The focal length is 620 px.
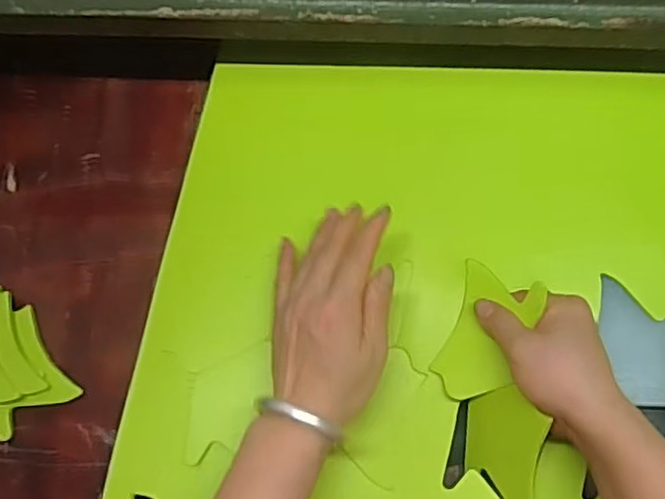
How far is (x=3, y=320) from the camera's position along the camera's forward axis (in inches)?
19.95

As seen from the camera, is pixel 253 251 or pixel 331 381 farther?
pixel 253 251

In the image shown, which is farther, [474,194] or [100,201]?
[100,201]

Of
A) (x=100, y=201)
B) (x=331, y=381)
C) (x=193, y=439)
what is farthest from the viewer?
(x=100, y=201)

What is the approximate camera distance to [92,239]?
538 millimetres

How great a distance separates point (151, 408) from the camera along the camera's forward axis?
445mm

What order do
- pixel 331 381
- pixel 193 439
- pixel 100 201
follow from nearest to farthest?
pixel 331 381 → pixel 193 439 → pixel 100 201

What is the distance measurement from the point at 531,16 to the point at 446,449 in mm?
313

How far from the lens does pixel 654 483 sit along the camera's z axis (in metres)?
0.31

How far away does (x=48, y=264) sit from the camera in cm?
53.2

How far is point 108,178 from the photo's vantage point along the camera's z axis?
0.55m

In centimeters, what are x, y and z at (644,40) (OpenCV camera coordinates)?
(22.9, -15.1, 44.3)

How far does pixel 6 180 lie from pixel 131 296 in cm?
15.0

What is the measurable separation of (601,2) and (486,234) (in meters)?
0.18

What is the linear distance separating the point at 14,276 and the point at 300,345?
27.5 cm

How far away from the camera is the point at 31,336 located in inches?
19.94

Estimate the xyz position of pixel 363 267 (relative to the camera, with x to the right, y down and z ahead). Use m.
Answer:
(0.021, 0.013, 0.390)

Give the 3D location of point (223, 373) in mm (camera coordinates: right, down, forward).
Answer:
(-75, 90, 442)

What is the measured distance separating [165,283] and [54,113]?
0.20m

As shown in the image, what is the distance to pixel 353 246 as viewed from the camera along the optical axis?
15.85 inches

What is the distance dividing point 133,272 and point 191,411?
0.14 meters

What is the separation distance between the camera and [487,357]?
1.364 feet

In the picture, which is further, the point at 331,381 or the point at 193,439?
the point at 193,439
